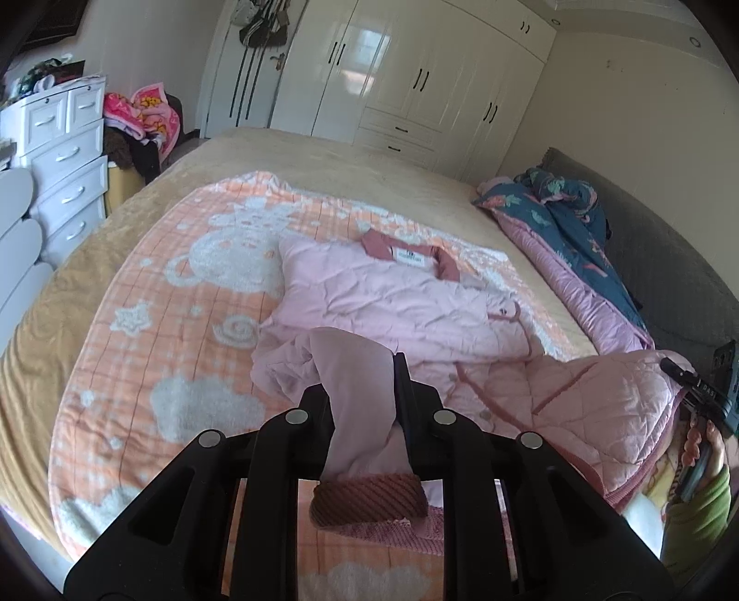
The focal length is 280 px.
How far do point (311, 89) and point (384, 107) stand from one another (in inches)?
26.80

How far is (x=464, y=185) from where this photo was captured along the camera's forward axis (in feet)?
5.924

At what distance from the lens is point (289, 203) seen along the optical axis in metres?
0.693

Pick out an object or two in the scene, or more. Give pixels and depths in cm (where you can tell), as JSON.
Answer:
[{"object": "bed", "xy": [324, 157], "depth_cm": 116.9}, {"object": "green sleeve", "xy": [698, 518]}, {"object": "orange-and-white blanket", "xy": [153, 324], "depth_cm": 30.5}]

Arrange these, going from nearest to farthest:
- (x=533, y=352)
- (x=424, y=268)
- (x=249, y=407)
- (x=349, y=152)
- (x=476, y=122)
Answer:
(x=249, y=407) → (x=533, y=352) → (x=424, y=268) → (x=349, y=152) → (x=476, y=122)

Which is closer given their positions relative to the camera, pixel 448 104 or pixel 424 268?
pixel 424 268

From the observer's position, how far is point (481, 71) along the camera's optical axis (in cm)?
196.3

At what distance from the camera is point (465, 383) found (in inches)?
15.90

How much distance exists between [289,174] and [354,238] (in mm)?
422

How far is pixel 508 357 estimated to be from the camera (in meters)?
0.441

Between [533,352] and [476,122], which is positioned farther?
[476,122]

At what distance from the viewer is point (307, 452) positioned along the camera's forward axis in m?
0.070

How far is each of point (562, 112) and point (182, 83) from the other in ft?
11.828

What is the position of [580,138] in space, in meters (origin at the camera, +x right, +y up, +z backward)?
(1.806, 1.333, -1.654)

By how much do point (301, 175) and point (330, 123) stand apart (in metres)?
1.758

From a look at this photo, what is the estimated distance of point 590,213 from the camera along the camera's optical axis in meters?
1.210

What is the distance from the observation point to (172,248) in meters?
0.421

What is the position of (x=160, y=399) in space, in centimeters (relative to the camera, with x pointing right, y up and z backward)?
(-23.8, -11.9, -24.2)
